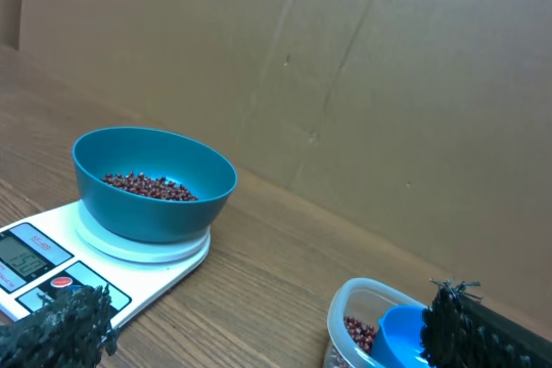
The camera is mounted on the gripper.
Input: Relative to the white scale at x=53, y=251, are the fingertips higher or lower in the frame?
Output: Lower
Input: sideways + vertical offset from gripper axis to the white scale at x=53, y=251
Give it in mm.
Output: Left 201 millimetres; down 112 millimetres
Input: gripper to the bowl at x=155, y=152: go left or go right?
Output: Left
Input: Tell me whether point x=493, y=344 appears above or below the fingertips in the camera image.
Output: Below
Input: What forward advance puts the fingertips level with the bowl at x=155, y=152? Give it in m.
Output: 0.330 metres
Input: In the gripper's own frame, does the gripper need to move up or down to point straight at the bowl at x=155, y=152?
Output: Down
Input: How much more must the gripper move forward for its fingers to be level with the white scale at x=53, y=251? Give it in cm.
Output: 17.4 centimetres
